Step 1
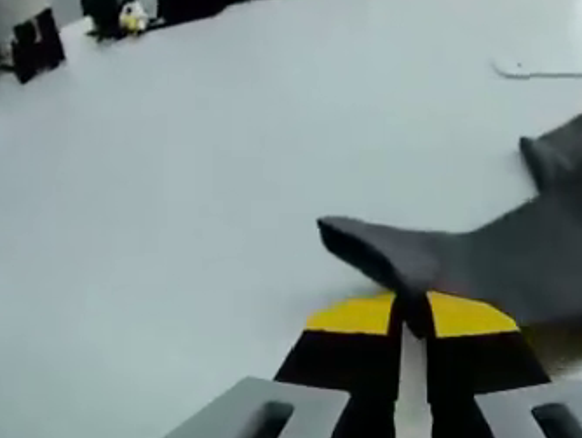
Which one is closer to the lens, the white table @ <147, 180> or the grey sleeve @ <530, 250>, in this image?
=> Between the white table @ <147, 180> and the grey sleeve @ <530, 250>, the one more in the foreground is the grey sleeve.
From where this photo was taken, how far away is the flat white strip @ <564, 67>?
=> From the lens, the flat white strip @ <564, 67> is about 0.341 m away.
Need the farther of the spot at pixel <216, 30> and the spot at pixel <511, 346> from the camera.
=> Comparing how far the spot at pixel <216, 30> and the spot at pixel <511, 346> are from the camera, the farther is the spot at pixel <216, 30>.
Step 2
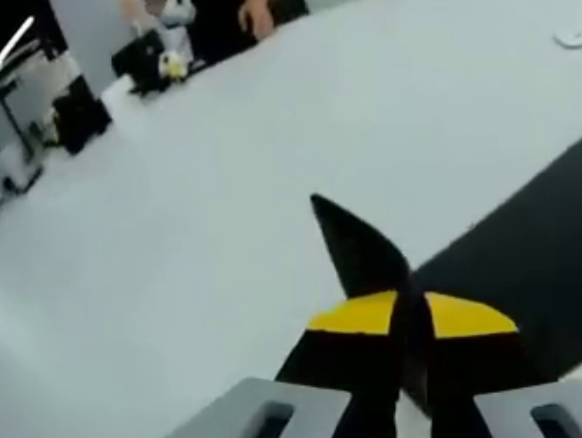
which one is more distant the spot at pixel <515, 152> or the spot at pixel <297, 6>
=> Comparing the spot at pixel <297, 6> and the spot at pixel <515, 152>, the more distant object is the spot at pixel <297, 6>.
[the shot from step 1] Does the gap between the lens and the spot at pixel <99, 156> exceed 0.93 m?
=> No
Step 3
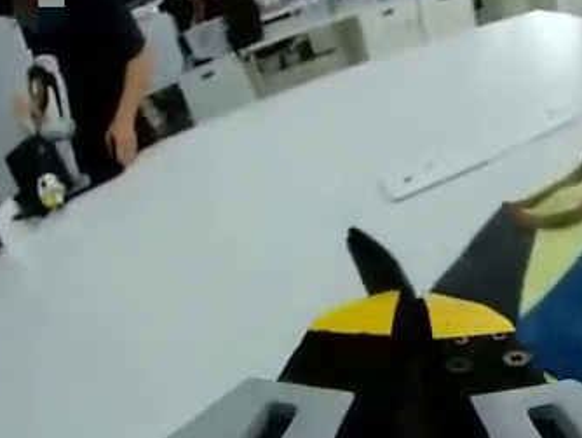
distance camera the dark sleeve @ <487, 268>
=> The dark sleeve @ <487, 268> sits 0.275 m from the camera.
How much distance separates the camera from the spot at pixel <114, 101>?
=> Seen from the camera, the spot at pixel <114, 101> lies at a depth of 0.934 m.
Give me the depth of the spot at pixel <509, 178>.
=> The spot at pixel <509, 178> has a depth from the camera of 0.350 m.
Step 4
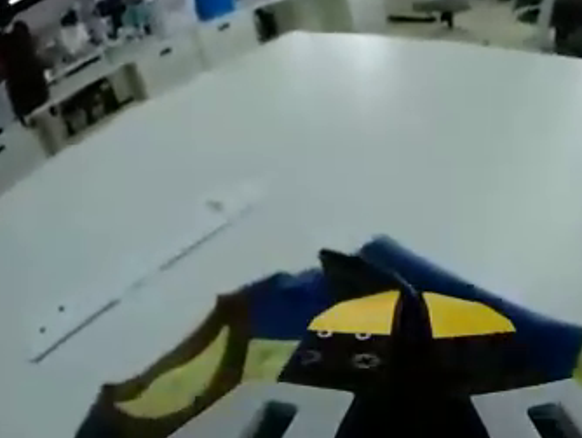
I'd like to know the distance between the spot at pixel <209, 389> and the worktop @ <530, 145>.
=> The estimated distance from the worktop @ <530, 145> to the spot at pixel <209, 389> is 0.323 m.
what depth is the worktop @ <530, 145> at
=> The distance between the lens and the worktop @ <530, 145> is 0.276 m.
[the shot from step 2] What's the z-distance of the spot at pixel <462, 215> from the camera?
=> The spot at pixel <462, 215> is at a depth of 0.247 m.
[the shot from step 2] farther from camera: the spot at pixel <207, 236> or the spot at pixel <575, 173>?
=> Looking at the spot at pixel <207, 236> and the spot at pixel <575, 173>, the one further back is the spot at pixel <207, 236>.
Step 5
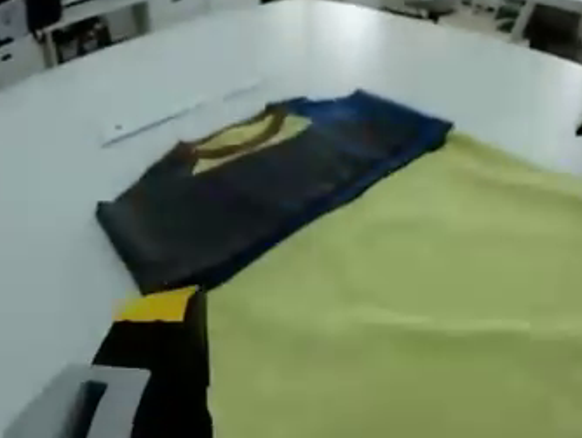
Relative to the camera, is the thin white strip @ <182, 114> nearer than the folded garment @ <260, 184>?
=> No
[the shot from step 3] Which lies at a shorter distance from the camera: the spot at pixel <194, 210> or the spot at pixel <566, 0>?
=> In the depth comparison of the spot at pixel <194, 210> and the spot at pixel <566, 0>, the closer one is the spot at pixel <194, 210>.
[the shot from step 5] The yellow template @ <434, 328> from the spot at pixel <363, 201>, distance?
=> Taking depth into account, the yellow template @ <434, 328> and the spot at pixel <363, 201> are 0.126 m apart.
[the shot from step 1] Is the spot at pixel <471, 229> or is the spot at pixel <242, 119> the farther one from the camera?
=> In terms of distance to the camera, between the spot at pixel <471, 229> and the spot at pixel <242, 119> the larger belongs to the spot at pixel <242, 119>.
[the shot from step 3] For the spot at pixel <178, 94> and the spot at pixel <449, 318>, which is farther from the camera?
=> Between the spot at pixel <449, 318> and the spot at pixel <178, 94>, the one that lies farther from the camera is the spot at pixel <178, 94>.
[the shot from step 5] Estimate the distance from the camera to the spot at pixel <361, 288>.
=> The photo places the spot at pixel <361, 288> at a depth of 0.244 m.
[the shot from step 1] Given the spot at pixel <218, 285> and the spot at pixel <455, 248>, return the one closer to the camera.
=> Between the spot at pixel <455, 248> and the spot at pixel <218, 285>, the nearer to the camera turns out to be the spot at pixel <455, 248>.
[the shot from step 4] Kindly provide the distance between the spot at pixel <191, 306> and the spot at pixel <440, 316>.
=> A straight line from the spot at pixel <191, 306> to the spot at pixel <440, 316> would be 0.215 m long.
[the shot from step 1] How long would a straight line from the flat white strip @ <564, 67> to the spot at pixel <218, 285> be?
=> The Euclidean distance from the flat white strip @ <564, 67> to the spot at pixel <218, 285> measures 0.463 m.
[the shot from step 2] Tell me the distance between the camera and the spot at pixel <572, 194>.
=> Seen from the camera, the spot at pixel <572, 194> lies at a depth of 0.194 m.
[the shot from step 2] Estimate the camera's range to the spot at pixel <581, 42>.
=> The spot at pixel <581, 42> lies at roughly 0.294 m from the camera.
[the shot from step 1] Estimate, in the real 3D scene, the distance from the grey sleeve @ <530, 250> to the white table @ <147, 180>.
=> Measured in 3D, the distance from the grey sleeve @ <530, 250> to the white table @ <147, 180> is 0.340 m.
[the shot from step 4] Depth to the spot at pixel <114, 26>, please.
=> The spot at pixel <114, 26> appears at a camera distance of 4.327 m.
